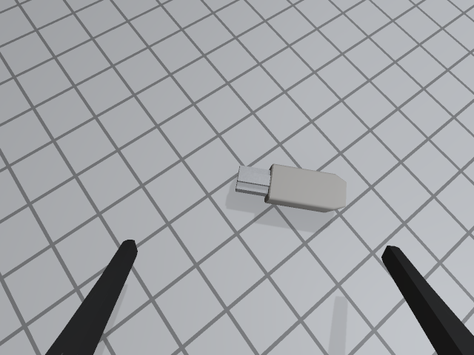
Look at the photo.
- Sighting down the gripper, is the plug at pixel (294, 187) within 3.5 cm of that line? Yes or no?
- yes
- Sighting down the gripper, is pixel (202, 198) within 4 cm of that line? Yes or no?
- yes
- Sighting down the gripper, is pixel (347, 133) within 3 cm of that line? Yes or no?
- no
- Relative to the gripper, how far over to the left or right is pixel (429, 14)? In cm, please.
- 12 cm to the right.
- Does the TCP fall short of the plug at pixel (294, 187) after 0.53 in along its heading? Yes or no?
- yes
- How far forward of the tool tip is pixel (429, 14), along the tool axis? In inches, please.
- About 5 in, forward only.
